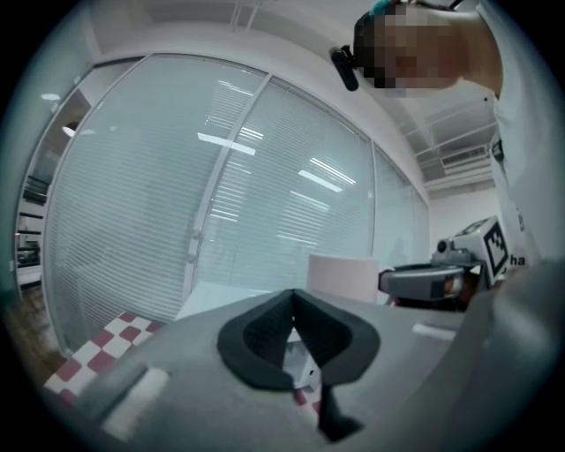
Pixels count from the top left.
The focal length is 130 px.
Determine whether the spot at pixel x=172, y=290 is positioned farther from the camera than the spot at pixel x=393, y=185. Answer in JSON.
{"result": false}
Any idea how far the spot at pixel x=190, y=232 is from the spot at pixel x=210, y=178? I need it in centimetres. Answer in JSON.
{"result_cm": 25.0}
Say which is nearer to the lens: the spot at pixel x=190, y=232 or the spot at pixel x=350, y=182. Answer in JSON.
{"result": "spot at pixel x=190, y=232"}
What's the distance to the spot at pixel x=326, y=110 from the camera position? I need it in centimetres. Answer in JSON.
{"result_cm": 97.1}
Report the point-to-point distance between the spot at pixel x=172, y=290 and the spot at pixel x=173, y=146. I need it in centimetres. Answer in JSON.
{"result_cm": 66.1}
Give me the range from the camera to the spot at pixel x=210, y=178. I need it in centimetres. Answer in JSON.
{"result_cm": 53.2}
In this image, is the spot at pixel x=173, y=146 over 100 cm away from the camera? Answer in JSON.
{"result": false}
